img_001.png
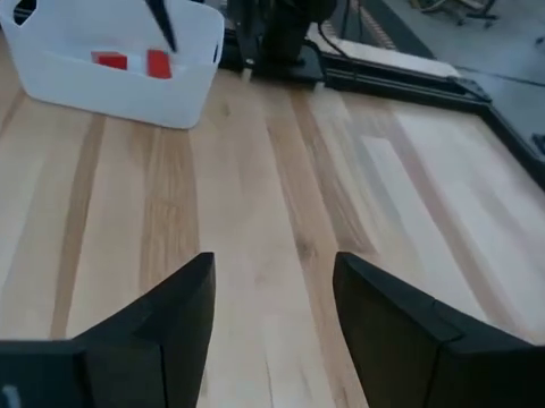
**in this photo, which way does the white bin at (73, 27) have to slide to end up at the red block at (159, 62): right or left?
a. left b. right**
b

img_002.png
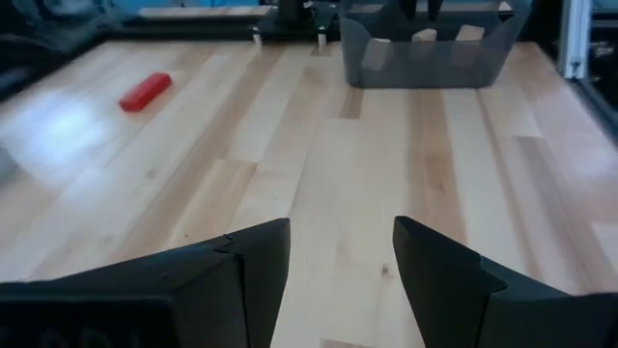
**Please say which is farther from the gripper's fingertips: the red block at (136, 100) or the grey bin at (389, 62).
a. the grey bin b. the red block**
b

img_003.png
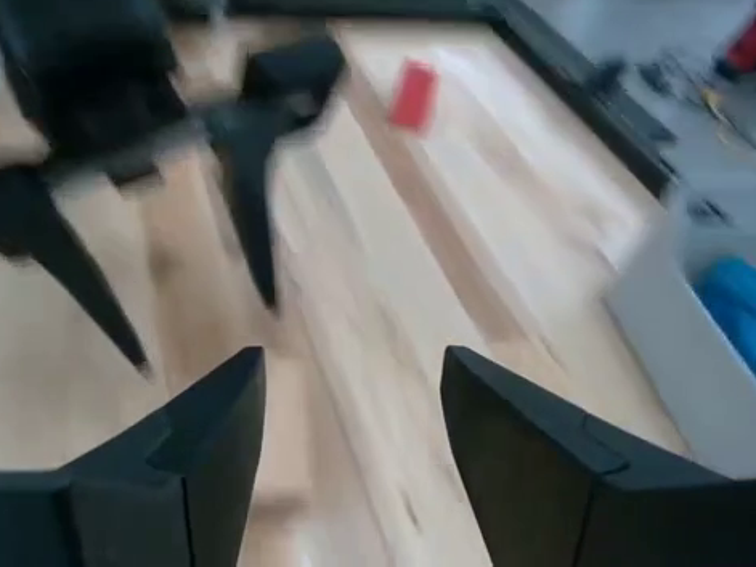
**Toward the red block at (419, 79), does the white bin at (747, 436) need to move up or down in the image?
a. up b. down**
a

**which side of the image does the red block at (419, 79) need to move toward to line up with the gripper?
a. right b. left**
b

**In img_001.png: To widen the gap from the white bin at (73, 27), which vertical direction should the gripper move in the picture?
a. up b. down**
b

